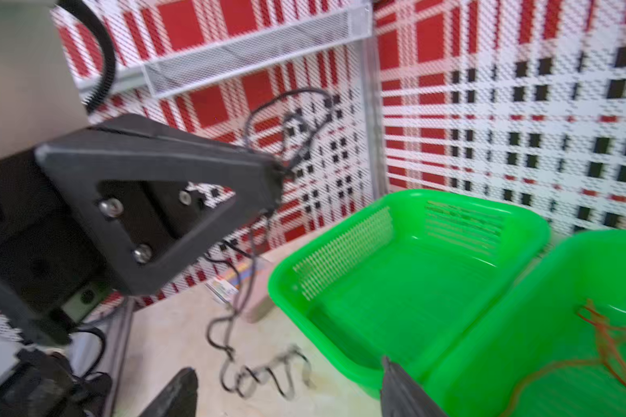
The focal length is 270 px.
How far must the jaws travel forward to reach the level of the green basket @ (391, 284)? No need to be exact.
330mm.

Is the green basket @ (391, 284) rightward of where the gripper currently is? Answer yes or no.
Yes.

